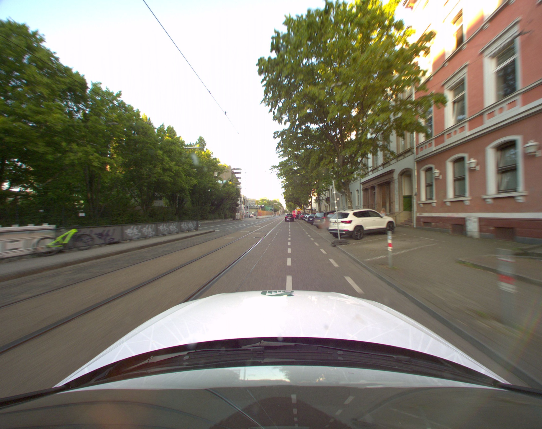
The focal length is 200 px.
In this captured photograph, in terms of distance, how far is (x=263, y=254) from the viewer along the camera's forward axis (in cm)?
728

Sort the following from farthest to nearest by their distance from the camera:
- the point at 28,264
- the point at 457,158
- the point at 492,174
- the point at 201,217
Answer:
1. the point at 201,217
2. the point at 457,158
3. the point at 492,174
4. the point at 28,264

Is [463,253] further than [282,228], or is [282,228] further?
[282,228]

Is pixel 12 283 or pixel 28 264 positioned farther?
pixel 28 264

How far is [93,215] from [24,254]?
51.3 ft

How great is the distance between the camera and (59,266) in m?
6.06

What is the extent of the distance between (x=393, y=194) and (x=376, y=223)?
7168 mm

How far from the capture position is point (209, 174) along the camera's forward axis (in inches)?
1370

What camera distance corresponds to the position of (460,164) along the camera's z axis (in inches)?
421

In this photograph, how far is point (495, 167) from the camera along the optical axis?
348 inches

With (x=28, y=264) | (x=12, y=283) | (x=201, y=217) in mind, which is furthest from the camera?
(x=201, y=217)

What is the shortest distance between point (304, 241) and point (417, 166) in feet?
32.5

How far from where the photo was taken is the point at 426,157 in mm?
12928

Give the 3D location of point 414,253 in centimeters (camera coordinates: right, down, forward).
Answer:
(461, 129, 666)

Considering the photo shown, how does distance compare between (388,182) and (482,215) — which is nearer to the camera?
(482,215)

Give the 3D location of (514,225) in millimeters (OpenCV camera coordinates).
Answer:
(9315, 471, 7881)

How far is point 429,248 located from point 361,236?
4278 mm

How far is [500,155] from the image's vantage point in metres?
8.74

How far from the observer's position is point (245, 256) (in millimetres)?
6991

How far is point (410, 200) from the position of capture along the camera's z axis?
16.0 m

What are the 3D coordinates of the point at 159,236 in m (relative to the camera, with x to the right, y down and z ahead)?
(-7.55, 1.48, 13.21)

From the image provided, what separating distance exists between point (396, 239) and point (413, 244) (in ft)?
4.79

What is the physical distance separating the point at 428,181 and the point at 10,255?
1999 cm
